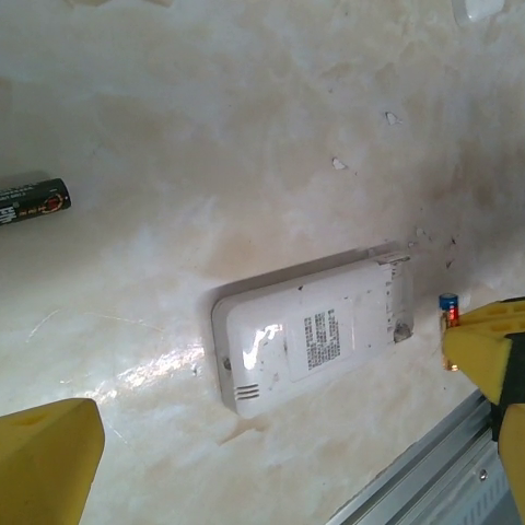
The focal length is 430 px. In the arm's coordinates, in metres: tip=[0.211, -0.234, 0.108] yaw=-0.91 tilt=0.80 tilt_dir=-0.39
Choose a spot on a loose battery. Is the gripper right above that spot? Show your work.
Loose battery: at (10, 208)
Going straight down, the gripper lands at: (136, 338)
Gap right in the picture ≈ -0.040 m
Gap up in the picture ≈ 0.048 m
Picture right, in the arm's axes = (cos(yaw), sin(yaw)) = (cos(-0.91), sin(-0.91)) = (0.614, -0.790)
Picture up, in the arm's axes = (-sin(yaw), cos(yaw)) = (0.790, 0.614)
Move = gap right × picture right + gap up × picture up = -0.040 × (0.614, -0.790) + 0.048 × (0.790, 0.614) = (0.013, 0.061) m
New position = tip + move = (0.211, -0.234) + (0.013, 0.061) = (0.224, -0.173) m
Length of the move = √(0.013² + 0.061²) = 0.062 m
Lined up (within 0.02 m)? 0.062 ≥ 0.02, so no
